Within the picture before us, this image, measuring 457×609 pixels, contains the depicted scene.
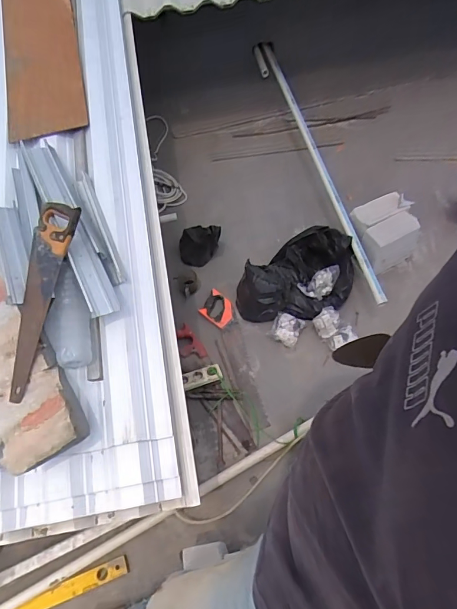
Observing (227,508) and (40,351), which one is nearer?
(40,351)

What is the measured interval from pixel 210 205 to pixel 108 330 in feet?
3.161

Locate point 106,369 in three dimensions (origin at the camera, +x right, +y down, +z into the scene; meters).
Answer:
(-0.311, 0.166, 1.063)

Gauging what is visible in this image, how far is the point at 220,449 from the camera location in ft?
4.481

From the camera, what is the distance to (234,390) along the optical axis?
4.663 ft

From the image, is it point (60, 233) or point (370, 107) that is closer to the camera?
point (60, 233)

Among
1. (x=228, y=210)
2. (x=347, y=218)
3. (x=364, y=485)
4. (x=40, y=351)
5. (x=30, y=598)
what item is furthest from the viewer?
(x=228, y=210)

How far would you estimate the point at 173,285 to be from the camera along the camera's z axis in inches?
62.43

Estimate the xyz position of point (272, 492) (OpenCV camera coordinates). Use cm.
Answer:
(13.5, 56.9, 126.8)

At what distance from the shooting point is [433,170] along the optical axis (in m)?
1.924

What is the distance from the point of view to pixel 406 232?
146.1 cm

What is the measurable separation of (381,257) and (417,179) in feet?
2.137

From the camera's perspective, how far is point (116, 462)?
1013 millimetres

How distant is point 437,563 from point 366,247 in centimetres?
137.5

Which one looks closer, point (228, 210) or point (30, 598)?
point (30, 598)

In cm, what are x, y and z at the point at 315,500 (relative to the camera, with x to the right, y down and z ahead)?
(7.6, 17.0, 36.2)

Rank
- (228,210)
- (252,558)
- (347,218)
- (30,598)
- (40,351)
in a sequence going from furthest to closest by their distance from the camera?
(228,210)
(347,218)
(30,598)
(40,351)
(252,558)

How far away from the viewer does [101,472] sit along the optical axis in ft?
3.329

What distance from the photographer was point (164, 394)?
1.069 metres

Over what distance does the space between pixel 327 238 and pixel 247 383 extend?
1.931ft

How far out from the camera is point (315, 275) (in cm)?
153.9

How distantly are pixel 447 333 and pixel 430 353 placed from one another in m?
0.016

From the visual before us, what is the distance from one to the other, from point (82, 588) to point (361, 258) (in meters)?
1.331
